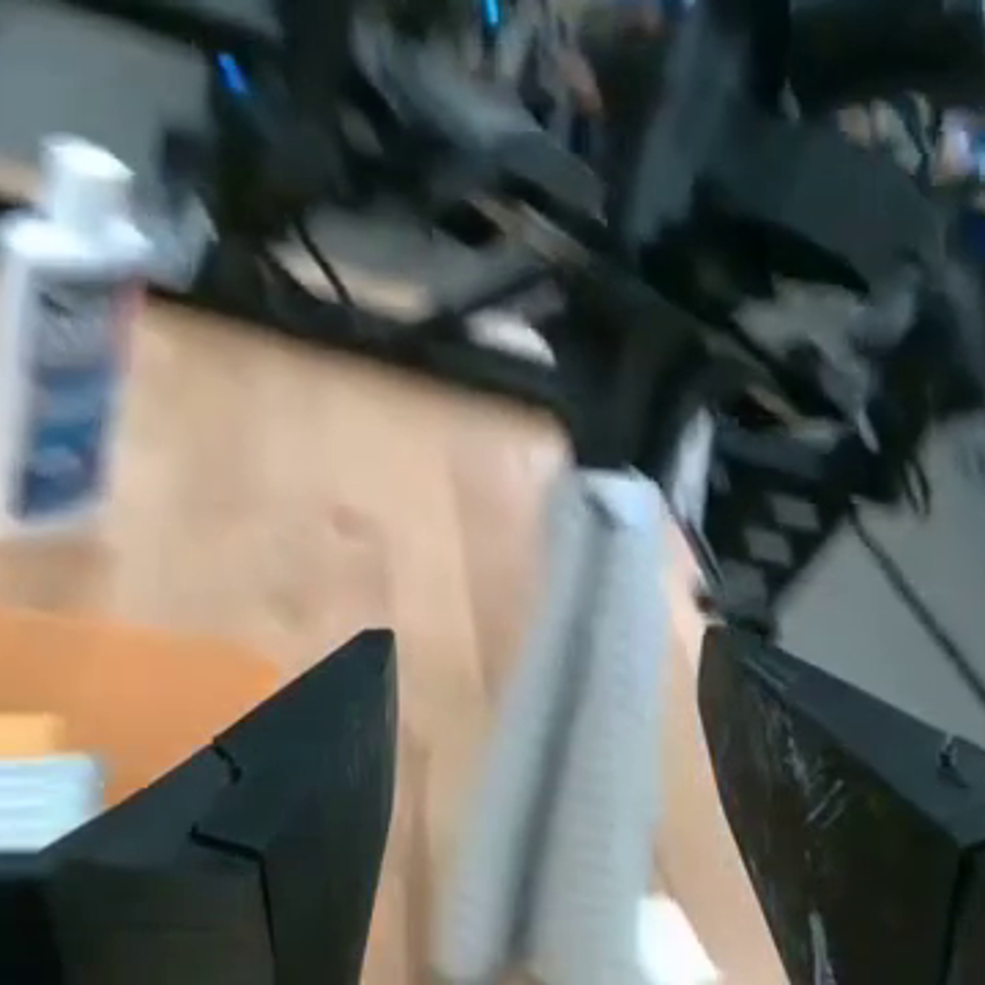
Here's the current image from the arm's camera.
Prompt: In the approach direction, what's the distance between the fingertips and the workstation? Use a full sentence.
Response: The fingertips would come level with the workstation after a forward move of 0.390 m.

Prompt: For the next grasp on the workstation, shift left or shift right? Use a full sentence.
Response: To bring the tool in line with the workstation, nudge it left.

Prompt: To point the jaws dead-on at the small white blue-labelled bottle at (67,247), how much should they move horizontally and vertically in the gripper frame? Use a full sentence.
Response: In the plane normal to the approach direction, the tool must move to align with the small white blue-labelled bottle at (67,247) by 0.163 m to the left and 0.032 m up.

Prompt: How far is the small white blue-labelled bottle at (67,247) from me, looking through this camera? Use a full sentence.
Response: Looking through the camera, the small white blue-labelled bottle at (67,247) is about 0.340 m away.

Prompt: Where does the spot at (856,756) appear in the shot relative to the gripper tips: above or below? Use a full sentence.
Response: The spot at (856,756) appears below the gripper tips in the shot.

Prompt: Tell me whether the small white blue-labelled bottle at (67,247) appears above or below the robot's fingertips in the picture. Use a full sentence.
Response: In the picture, the small white blue-labelled bottle at (67,247) is above the robot's fingertips.

